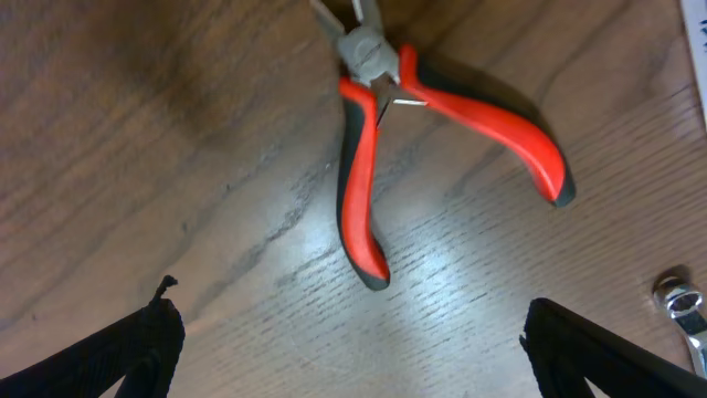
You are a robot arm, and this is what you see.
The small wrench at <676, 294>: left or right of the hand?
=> Right
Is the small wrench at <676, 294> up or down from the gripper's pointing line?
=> Down
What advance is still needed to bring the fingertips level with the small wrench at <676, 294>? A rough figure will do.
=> About 5 centimetres
